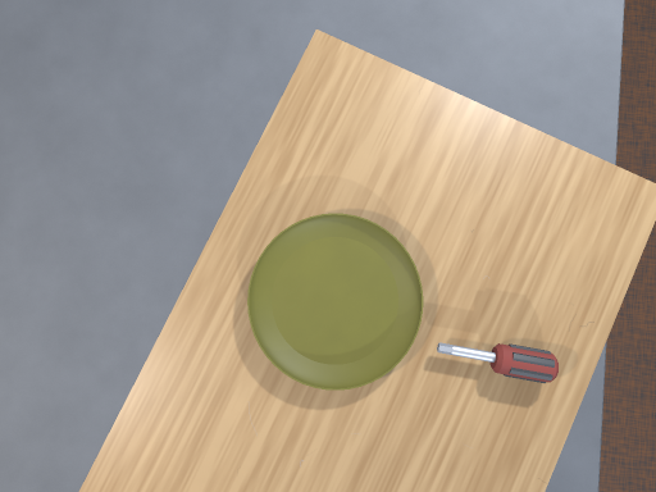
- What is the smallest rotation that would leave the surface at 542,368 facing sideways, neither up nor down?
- 84°
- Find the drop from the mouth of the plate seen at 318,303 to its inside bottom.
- 1 cm
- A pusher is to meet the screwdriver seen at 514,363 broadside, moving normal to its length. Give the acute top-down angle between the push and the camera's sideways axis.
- 81°
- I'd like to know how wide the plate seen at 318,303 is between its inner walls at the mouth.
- 13 cm
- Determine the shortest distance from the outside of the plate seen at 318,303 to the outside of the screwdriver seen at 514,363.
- 2 cm
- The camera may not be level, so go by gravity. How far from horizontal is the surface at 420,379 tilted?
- 0°
